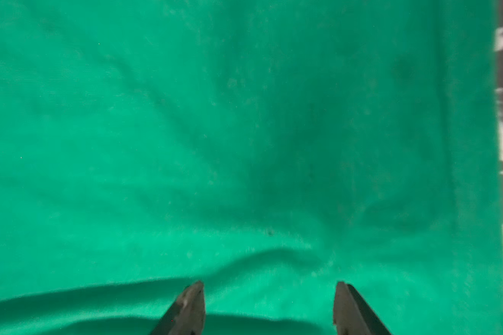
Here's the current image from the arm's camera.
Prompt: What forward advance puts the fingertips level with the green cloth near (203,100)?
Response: 52mm.

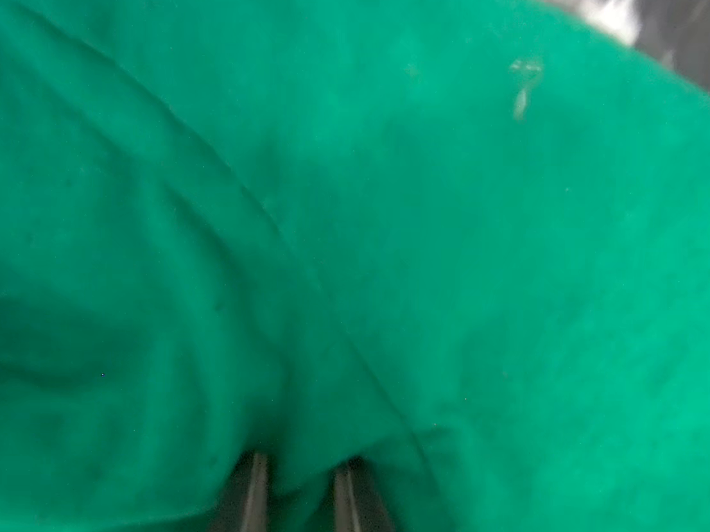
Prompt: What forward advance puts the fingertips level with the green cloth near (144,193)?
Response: 23mm.

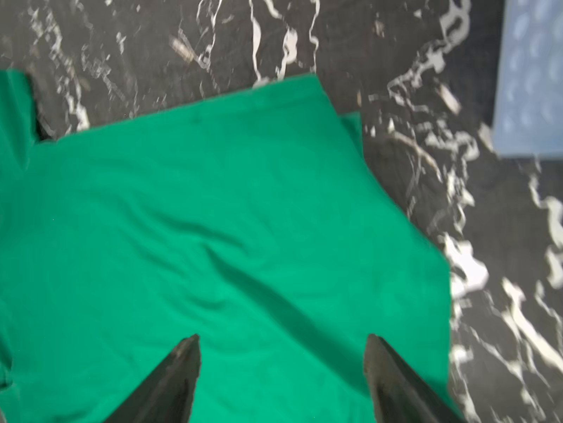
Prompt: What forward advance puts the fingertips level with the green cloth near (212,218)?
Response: 127mm.

